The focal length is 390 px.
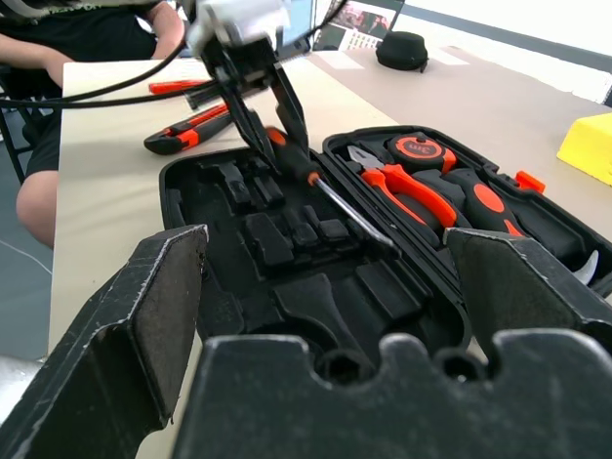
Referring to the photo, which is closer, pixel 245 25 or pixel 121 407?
pixel 121 407

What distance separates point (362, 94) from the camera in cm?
57.5

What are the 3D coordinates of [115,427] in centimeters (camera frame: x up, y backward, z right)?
(-3.1, -6.0, -3.0)

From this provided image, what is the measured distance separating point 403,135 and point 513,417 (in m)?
0.387

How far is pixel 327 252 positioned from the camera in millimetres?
267

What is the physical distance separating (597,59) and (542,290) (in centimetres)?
94.8

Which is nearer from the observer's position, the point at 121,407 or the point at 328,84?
the point at 121,407

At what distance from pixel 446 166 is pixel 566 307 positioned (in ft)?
1.080

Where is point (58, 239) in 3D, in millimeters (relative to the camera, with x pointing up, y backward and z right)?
(-7, -281, -182)

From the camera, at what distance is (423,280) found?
0.242m

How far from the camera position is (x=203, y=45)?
281mm

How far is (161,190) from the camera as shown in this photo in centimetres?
28.8

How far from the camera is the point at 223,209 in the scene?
0.310 m

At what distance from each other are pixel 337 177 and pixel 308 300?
0.435 ft

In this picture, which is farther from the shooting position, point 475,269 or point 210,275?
point 210,275

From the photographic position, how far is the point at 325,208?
11.88 inches

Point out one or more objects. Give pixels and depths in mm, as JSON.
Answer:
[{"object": "person", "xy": [83, 34], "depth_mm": 983}]

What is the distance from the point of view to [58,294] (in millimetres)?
242
